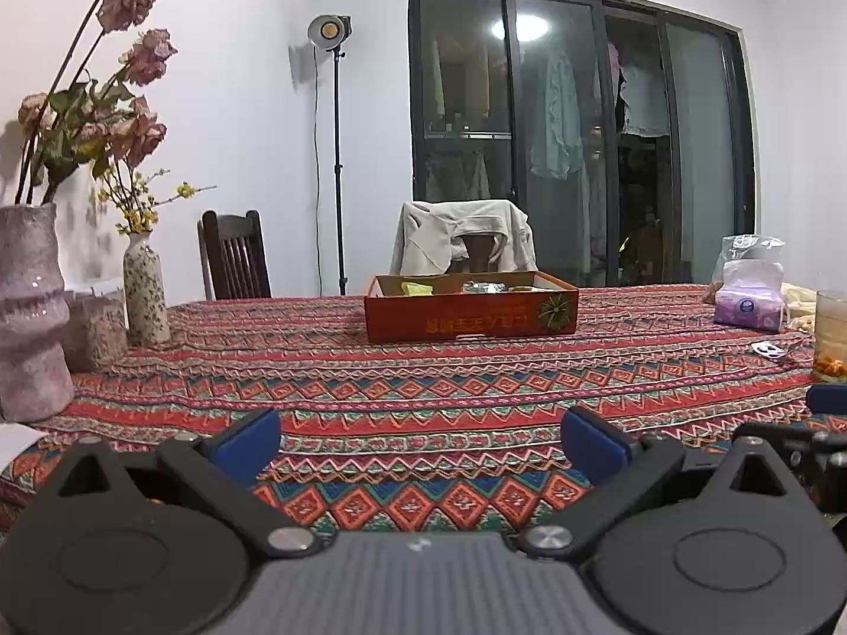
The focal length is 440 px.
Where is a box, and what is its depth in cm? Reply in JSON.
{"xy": [447, 315], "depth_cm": 64.1}
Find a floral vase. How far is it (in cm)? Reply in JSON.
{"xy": [148, 320], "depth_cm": 62.7}
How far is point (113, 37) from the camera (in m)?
0.59
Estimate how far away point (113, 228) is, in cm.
67.8
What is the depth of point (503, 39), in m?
2.22
